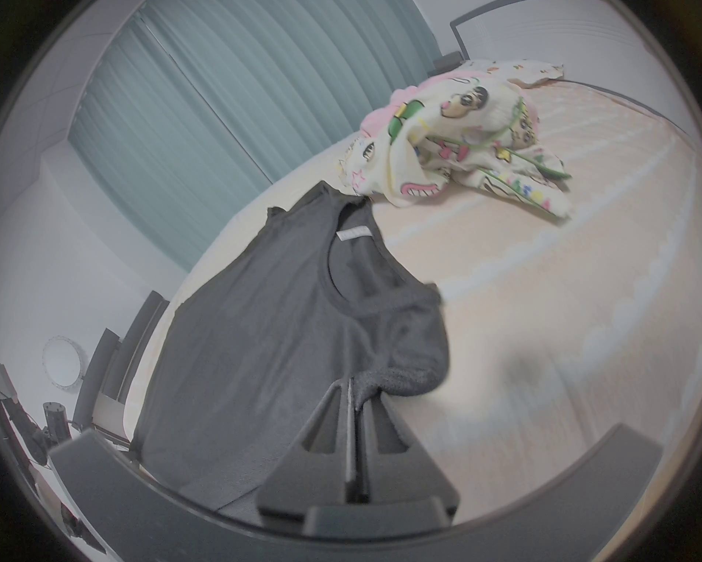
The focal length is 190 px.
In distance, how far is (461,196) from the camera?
0.169 m

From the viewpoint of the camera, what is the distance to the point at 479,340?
0.296 ft

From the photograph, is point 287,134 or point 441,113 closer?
point 441,113

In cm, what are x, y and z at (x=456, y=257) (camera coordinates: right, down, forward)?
(7.9, -1.8, 13.1)

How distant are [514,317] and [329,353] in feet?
0.378

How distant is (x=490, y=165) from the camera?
13.0cm

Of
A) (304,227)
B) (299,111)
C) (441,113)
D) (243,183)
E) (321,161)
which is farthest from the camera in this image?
(243,183)

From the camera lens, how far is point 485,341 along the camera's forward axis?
3.46 inches

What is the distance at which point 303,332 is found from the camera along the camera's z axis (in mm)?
149

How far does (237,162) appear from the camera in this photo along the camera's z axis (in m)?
1.262

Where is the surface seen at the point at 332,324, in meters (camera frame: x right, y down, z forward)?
(-0.013, 0.032, 0.138)

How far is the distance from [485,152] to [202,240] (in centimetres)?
242.1

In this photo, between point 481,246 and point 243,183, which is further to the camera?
point 243,183

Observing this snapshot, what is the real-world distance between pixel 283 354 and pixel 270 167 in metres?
1.654

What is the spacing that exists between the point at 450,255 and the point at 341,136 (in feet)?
5.051

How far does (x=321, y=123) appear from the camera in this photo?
1.148m

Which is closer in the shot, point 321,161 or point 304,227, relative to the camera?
point 304,227

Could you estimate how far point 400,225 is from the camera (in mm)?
186

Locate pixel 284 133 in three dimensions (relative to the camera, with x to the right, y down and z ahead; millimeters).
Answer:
(-498, -1104, 1168)

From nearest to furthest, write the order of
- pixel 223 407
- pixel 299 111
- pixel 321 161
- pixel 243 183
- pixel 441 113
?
1. pixel 441 113
2. pixel 223 407
3. pixel 321 161
4. pixel 299 111
5. pixel 243 183

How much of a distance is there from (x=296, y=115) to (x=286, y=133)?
158mm

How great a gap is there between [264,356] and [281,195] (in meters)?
0.644

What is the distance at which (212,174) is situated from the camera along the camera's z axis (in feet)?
4.246
